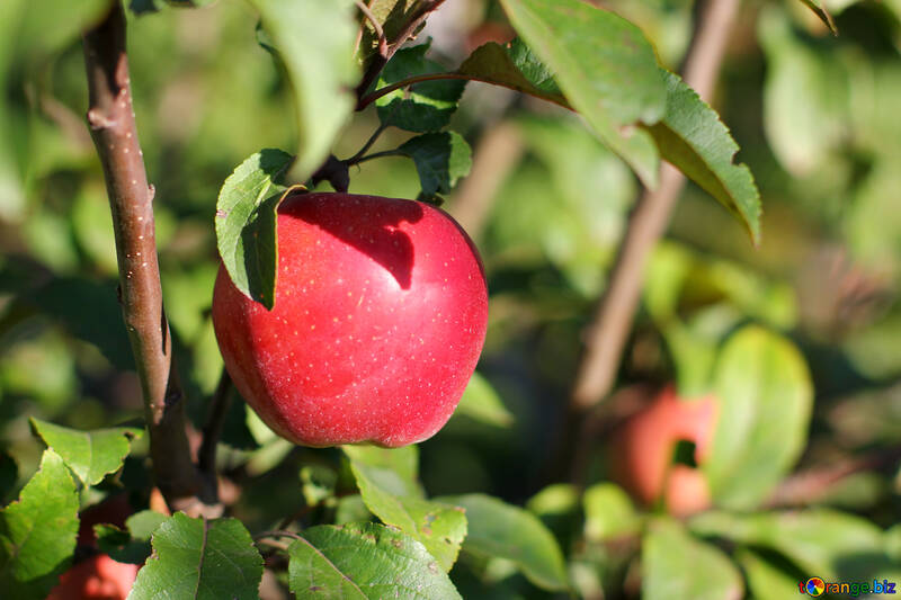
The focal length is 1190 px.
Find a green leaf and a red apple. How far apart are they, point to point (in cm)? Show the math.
Green leaf: at (756, 415), depth ≈ 52.2 cm
Red apple: at (357, 322), depth ≈ 32.6 cm
Offset across the image ≈ 16.6 cm
Depth offset = 52.2 - 32.6 = 19.6 cm
Total distance = √(offset across the image² + depth offset²) = √(16.6² + 19.6²) = 25.7 cm
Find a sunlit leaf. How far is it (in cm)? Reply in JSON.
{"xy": [363, 566], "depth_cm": 33.4}
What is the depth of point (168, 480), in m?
0.351
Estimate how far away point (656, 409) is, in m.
0.599
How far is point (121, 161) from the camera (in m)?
0.298
